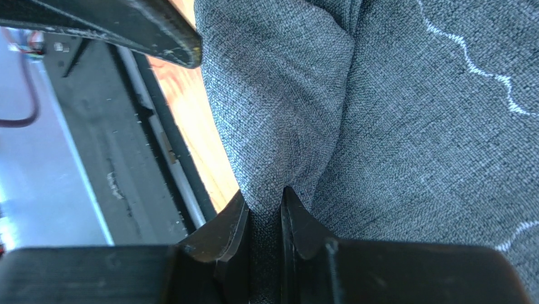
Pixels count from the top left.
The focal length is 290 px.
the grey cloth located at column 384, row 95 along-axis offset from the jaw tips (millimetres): 20
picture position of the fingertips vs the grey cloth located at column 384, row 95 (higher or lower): lower
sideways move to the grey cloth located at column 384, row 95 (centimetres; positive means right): 5
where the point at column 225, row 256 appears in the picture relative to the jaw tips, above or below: below
